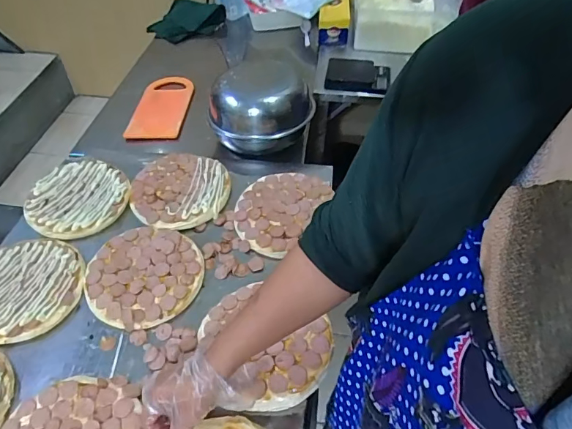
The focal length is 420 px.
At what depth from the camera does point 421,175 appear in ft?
0.821

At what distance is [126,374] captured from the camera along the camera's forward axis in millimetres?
609

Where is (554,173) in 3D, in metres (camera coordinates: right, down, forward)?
(0.097, -0.015, 0.161)

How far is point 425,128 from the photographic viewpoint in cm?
24.8

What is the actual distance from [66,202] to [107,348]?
0.340 meters

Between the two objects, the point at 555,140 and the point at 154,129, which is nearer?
the point at 555,140

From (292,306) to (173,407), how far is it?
0.191m

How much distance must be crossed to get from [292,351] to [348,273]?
21.1cm

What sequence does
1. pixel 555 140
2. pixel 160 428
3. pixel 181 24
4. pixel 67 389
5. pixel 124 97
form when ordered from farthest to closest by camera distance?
pixel 181 24
pixel 124 97
pixel 67 389
pixel 160 428
pixel 555 140

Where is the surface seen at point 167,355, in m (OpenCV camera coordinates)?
(-0.182, 0.216, 0.629)

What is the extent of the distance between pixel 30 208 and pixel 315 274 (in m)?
0.636

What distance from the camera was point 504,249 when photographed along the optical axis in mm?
181

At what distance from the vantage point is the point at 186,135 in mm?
1150

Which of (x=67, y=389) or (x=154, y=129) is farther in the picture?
(x=154, y=129)

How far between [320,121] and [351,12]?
41.2 cm

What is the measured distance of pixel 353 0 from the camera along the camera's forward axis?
145.2 centimetres

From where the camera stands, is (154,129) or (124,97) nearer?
(154,129)

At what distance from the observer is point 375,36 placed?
4.424 feet

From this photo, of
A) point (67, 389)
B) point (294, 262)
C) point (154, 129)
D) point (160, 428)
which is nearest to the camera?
point (294, 262)

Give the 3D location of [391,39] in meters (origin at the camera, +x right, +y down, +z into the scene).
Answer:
(0.328, -0.551, 1.348)

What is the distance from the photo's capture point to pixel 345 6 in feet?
4.739

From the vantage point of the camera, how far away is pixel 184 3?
170.2cm

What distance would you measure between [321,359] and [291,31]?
4.318 ft
